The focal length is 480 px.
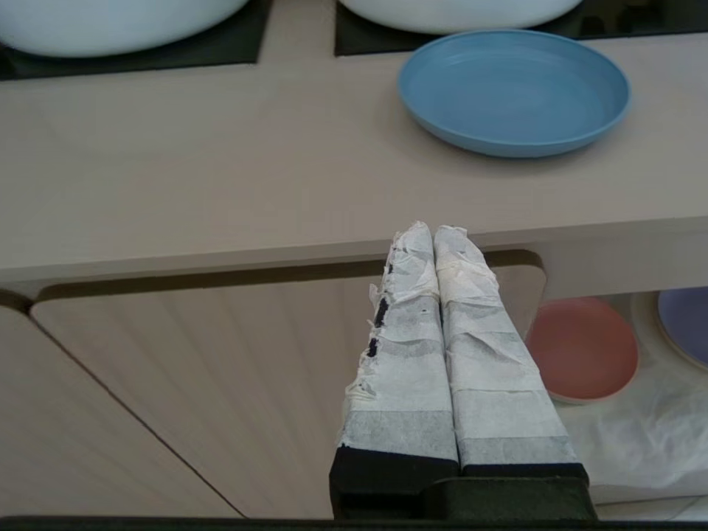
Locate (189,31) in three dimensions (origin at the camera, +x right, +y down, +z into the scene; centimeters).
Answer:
(-18.6, -26.8, 56.5)

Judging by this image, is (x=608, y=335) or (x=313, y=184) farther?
(x=608, y=335)

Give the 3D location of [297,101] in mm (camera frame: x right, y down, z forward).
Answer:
(-53, -156, 463)

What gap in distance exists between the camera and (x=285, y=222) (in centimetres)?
35.7

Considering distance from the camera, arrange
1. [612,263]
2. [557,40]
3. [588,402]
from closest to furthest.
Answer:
1. [612,263]
2. [557,40]
3. [588,402]

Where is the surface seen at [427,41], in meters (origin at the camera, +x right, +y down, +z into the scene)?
(0.080, -0.241, 0.512)

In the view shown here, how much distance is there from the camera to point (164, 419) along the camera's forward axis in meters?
0.525

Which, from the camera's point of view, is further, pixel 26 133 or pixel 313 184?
pixel 26 133

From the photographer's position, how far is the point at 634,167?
357mm

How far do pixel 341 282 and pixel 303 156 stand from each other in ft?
0.386

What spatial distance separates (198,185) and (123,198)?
5.9 centimetres

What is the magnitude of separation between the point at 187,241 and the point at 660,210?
34.1 centimetres

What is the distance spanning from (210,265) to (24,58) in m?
0.428

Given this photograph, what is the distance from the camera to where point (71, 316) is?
393mm

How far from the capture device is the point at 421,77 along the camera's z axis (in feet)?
1.463

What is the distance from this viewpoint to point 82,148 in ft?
1.471

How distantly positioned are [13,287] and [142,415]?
0.197 meters

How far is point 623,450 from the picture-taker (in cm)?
66.0

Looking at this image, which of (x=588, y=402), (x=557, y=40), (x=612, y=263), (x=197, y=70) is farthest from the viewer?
(x=588, y=402)

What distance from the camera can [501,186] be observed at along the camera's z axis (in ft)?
1.172

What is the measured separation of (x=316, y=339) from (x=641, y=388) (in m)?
0.532

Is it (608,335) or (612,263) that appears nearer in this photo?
(612,263)

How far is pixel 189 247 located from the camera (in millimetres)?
351
